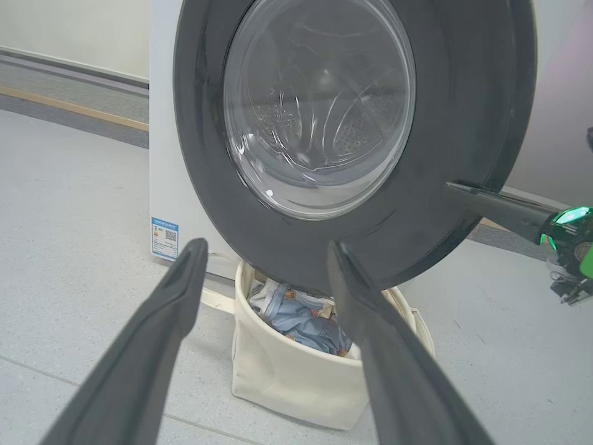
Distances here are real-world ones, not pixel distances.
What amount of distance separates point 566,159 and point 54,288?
1870 mm

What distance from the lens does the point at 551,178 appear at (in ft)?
4.45

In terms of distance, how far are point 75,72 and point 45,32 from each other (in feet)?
0.74

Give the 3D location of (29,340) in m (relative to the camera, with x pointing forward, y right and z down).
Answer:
(0.551, -0.523, 0.232)

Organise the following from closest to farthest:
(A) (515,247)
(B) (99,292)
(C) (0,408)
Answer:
(C) (0,408) < (B) (99,292) < (A) (515,247)

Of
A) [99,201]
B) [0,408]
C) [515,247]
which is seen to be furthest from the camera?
[515,247]

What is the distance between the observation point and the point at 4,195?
858mm

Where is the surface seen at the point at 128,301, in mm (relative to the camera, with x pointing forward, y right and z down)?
(675, -387, 182)

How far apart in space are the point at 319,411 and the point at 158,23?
686mm

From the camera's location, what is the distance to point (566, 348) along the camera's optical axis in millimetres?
854

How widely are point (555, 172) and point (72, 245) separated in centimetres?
183.4

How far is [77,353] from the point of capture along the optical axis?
1.818 ft

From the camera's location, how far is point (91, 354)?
0.55 metres

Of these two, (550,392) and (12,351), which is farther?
(550,392)

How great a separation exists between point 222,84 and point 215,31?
0.253 ft

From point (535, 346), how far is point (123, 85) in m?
1.94

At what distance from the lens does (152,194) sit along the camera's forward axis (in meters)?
0.65

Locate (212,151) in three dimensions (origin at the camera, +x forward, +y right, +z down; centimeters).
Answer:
(51.8, -14.7, -12.4)

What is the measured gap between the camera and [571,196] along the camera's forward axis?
1.37 meters

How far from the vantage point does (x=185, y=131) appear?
19.88 inches

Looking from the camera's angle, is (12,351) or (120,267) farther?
(120,267)

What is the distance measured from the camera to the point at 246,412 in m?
0.54
